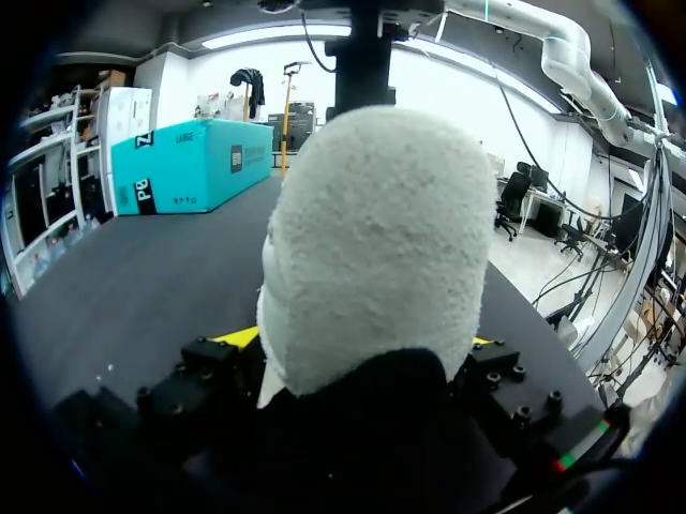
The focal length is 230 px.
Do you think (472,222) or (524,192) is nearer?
(472,222)

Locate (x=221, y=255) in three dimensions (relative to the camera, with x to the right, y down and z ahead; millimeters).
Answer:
(-131, 4, 207)

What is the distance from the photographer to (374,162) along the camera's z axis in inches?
1.79

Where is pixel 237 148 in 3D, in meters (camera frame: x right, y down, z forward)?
(-0.226, -0.211, 0.386)

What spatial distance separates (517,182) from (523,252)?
86.4 centimetres

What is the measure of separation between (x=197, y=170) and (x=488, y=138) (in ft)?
12.513

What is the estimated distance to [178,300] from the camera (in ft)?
0.456

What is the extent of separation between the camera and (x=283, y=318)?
0.057m

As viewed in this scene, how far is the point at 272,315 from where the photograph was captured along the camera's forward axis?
0.062 m

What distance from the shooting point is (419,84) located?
93.78 inches

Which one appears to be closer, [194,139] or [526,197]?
[194,139]

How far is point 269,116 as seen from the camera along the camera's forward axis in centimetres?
235.5

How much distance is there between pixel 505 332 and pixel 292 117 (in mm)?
2843

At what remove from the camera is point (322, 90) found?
95.30 inches

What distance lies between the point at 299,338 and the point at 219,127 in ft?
1.285

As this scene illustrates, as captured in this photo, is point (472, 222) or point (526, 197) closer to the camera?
point (472, 222)

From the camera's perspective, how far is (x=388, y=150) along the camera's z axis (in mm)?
45

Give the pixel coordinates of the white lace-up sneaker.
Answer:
[375, 236]
